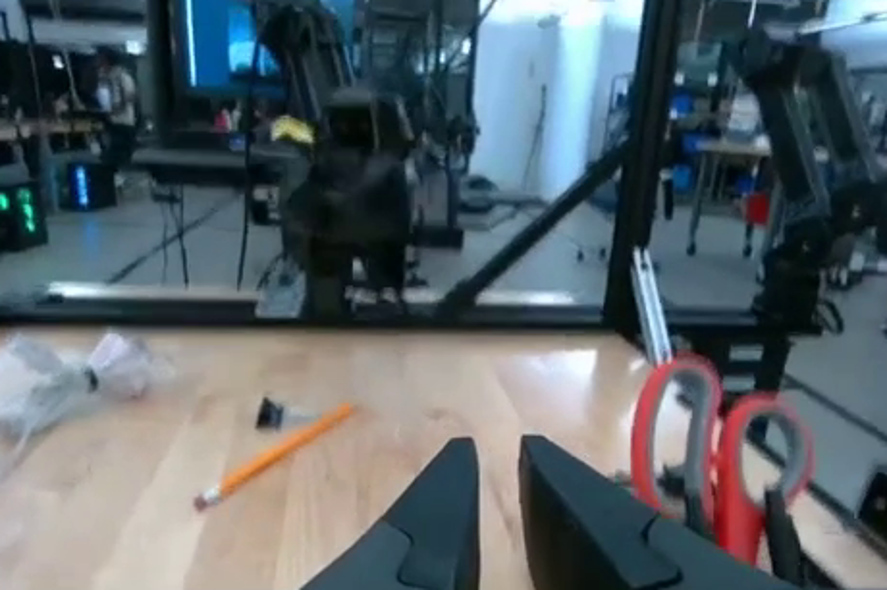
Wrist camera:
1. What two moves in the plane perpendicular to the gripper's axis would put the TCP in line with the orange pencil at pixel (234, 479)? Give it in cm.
Move 14.9cm to the left and 17.6cm down.
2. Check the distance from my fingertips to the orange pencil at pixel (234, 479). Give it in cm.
Looks like 36.0cm.
